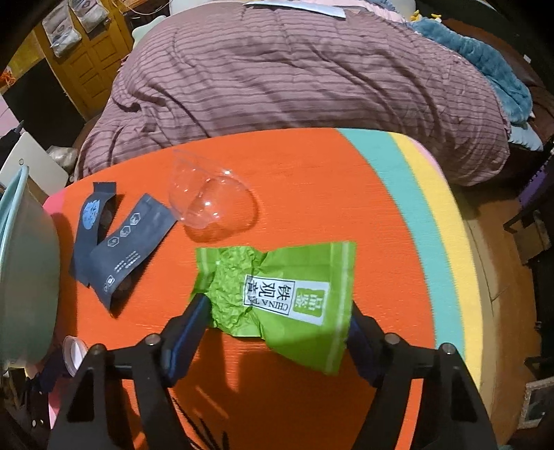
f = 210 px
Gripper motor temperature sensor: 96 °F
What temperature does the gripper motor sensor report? The gripper motor sensor reports 96 °F.
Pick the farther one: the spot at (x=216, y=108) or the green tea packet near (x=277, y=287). The spot at (x=216, y=108)
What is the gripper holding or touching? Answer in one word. Packet
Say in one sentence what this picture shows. A black two-fingered gripper is at a green packet on an orange surface, with a clear cup and two dark packets nearby.
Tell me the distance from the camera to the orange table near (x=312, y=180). Around 15.8cm
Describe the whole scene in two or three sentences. A bright orange surface with teal and yellow stripes along one side holds a green packet, a small clear cup and two dark packets. Two black gripper fingers reach in from the bottom of the view. Behind the surface is a large cushion or bedding with a brownish-purple striped cover, with a blue cloth near it.
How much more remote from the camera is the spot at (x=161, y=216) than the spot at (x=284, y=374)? Around 4.5cm
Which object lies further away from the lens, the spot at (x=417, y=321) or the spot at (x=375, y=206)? The spot at (x=375, y=206)
